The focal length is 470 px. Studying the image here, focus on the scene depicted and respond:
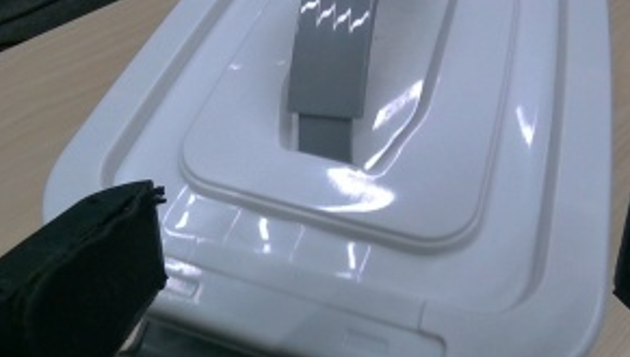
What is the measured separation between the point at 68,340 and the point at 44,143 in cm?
32.1

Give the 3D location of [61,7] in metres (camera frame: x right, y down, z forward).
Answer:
(-0.789, -0.536, 1.518)

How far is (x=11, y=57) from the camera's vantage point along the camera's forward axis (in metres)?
0.398

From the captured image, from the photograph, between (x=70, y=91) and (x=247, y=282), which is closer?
(x=247, y=282)

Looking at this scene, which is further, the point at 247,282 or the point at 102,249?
the point at 247,282

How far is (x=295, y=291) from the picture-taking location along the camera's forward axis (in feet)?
0.455

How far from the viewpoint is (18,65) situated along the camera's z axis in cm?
39.1

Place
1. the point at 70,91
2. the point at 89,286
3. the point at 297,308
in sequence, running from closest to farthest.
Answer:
the point at 89,286 → the point at 297,308 → the point at 70,91

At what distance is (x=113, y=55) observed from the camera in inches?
15.37

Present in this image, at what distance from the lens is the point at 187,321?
13.9 centimetres

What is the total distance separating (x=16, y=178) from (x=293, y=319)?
0.898ft

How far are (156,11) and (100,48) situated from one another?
0.193ft

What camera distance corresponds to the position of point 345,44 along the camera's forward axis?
0.154 m

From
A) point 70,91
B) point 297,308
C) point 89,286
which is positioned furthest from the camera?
point 70,91

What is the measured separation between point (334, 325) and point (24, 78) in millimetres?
360

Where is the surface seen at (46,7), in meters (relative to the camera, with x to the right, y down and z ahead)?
(-0.838, -0.537, 1.523)

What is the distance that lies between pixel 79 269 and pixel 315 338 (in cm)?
7.8

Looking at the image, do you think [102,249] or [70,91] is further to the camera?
[70,91]

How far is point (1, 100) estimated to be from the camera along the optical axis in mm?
369

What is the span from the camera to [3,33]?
4.794ft

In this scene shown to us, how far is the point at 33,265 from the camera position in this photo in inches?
2.50

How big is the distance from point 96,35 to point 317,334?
1.211 ft

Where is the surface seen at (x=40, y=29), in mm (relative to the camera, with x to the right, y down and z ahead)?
(-823, -450, 1464)
